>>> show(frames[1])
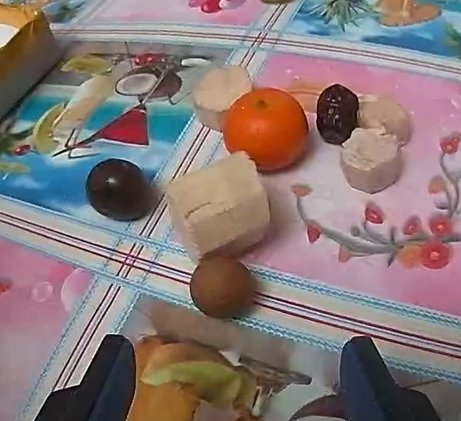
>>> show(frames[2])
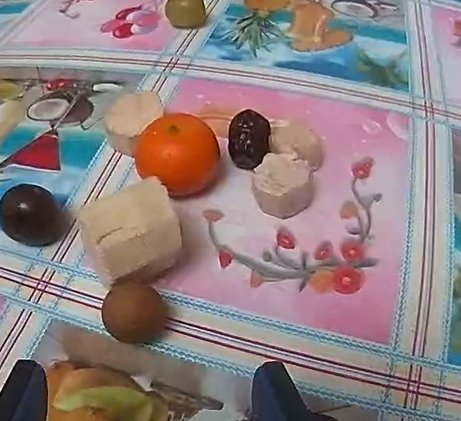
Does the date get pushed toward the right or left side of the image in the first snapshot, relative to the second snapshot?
Right.
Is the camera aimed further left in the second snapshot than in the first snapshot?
No.
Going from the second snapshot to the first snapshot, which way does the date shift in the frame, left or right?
Right.
